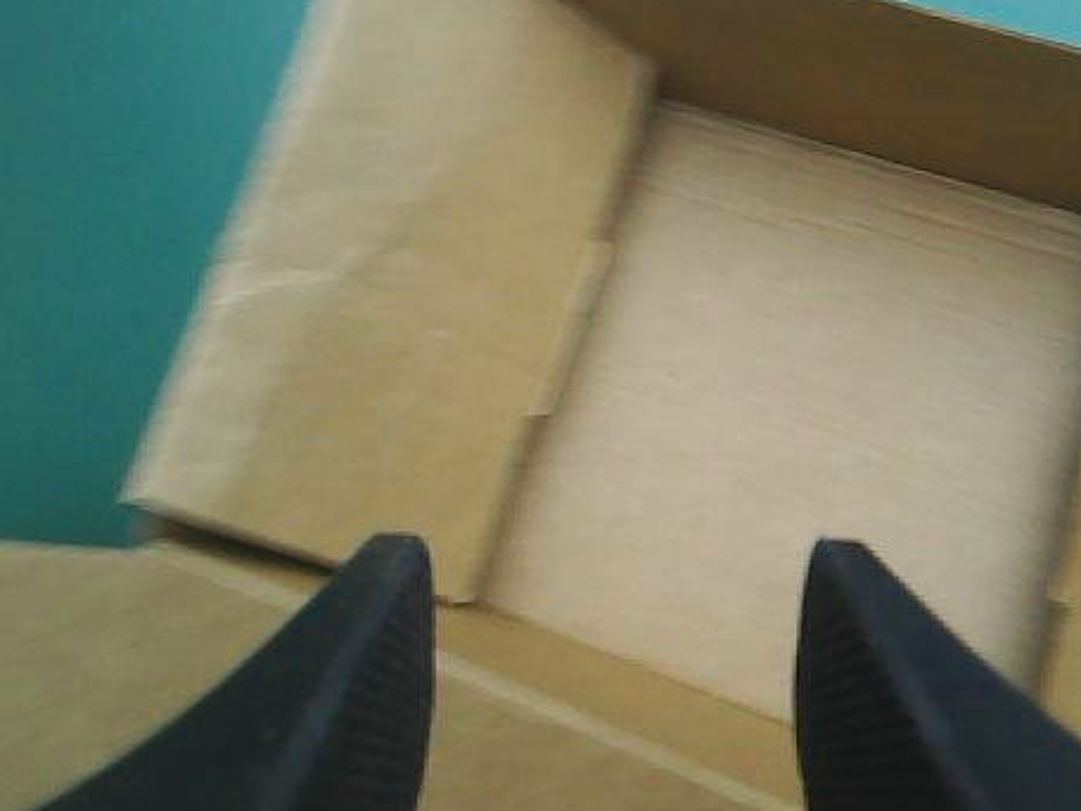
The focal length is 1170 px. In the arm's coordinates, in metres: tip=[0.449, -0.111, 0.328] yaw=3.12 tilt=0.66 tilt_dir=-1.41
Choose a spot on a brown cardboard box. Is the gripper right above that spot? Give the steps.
Brown cardboard box: pixel (840, 390)
Going straight down, the gripper lands at: (709, 644)
Gap right in the image ≈ 0.042 m
Gap up in the image ≈ 0.077 m
Image right, in the arm's axes = (cos(yaw), sin(yaw)) = (cos(3.12), sin(3.12)) = (-1.000, 0.022)
Image up, in the arm's axes = (-sin(yaw), cos(yaw)) = (-0.022, -1.000)
Move = gap right * image right + gap up * image up = 0.042 * (-1.000, 0.022) + 0.077 * (-0.022, -1.000) = (-0.044, -0.076) m
Goal = tip + move = (0.449, -0.111) + (-0.044, -0.076) = (0.405, -0.187) m
Distance to move = sqrt((-0.044)^2 + (-0.076)^2) = 0.088 m
Lined up (within 0.02 m)? 0.088 >= 0.02, so no
